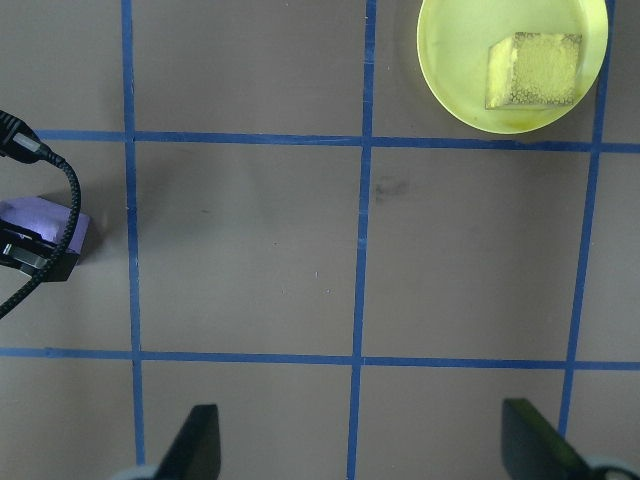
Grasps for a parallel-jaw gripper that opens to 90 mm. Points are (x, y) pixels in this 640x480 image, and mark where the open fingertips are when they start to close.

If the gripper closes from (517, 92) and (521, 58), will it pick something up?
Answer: No

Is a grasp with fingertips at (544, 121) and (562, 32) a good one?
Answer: Yes

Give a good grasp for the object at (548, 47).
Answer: [[512, 30], [540, 120]]

